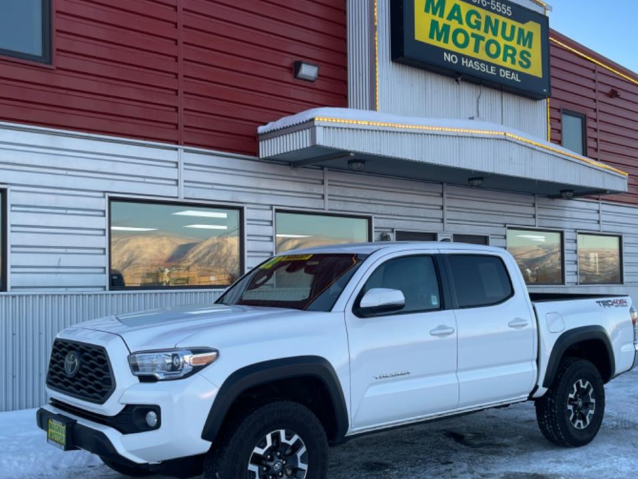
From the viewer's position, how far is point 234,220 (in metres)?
10.9

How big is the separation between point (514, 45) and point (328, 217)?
5662 millimetres

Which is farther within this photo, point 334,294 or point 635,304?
point 635,304

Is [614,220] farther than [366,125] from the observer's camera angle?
Yes

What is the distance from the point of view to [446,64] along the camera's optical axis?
1279cm

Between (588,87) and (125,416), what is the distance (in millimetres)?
15794

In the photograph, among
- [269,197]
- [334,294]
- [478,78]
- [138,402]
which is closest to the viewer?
[138,402]

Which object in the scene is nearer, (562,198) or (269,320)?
(269,320)

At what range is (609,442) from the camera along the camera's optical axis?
6885 mm

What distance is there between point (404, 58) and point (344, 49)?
103cm

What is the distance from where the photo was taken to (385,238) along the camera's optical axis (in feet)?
41.5

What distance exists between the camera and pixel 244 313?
5120 mm

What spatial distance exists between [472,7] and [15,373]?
9.93m

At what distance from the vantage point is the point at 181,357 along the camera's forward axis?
442cm

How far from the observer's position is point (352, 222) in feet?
40.5

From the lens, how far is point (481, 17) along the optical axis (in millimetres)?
13629

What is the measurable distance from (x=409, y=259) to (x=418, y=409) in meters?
1.20

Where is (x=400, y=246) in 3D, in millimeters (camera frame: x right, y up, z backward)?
(661, -60, -5795)

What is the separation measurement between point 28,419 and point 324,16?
25.3 feet

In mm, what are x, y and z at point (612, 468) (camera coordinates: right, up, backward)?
(2456, -1917, -5905)

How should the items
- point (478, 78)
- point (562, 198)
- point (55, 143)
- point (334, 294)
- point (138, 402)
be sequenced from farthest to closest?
point (562, 198), point (478, 78), point (55, 143), point (334, 294), point (138, 402)

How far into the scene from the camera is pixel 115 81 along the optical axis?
9761 millimetres

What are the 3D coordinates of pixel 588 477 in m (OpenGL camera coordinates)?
(2.16, -1.91, -5.65)
